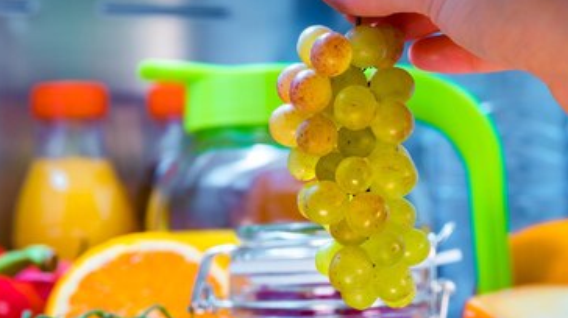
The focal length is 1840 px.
distance from camera to the cut citrus fruit at pixel (163, 286)?
A: 59.6 cm
B: 27.5 cm
C: 87.7 cm
D: 40.5 cm
C
Given 100 cm, is the point at (364, 226) nearer the camera than that?
A: No
B: Yes
B
Which is more close to camera, the point at (117, 167) or the point at (378, 206)?
A: the point at (378, 206)
B: the point at (117, 167)
A
How far into the scene is the green plastic pitcher at pixel (426, 106), counting from the camera?
A: 51.4 cm
B: 15.8 cm
C: 28.5 cm
D: 92.7 cm
D
Report the depth value at the bottle of orange juice at pixel (71, 173).
A: 100.5 cm
B: 68.9 cm
A
Judging from the image, how far is the bottle of orange juice at pixel (71, 173) from the cut citrus fruit at pixel (163, 286)?
A: 15.2 cm
B: 7.5 cm
A
How much distance separates the camera from the point at (61, 102)?
A: 100.3 cm
B: 373.1 cm
C: 193.4 cm
D: 52.0 cm
A
Checking: how far is the point at (364, 226) from the green plastic pitcher at pixel (426, 106)?
A: 60.3 cm
B: 28.0 cm
B
